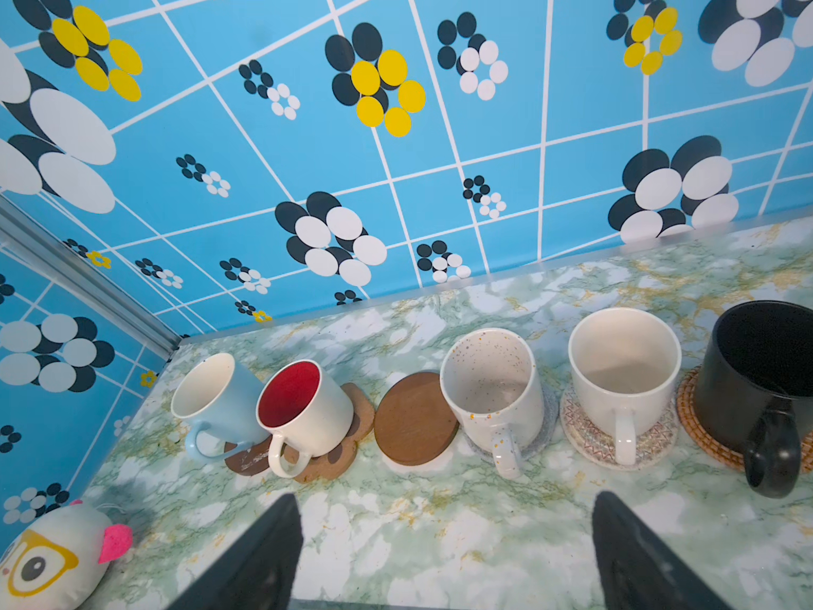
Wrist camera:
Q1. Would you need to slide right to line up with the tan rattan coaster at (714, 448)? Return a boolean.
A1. true

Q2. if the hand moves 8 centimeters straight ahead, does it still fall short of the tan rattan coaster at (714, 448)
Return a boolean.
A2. true

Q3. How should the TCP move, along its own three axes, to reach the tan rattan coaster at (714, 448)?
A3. 24.5 centimeters right / 15.6 centimeters down / 17.1 centimeters forward

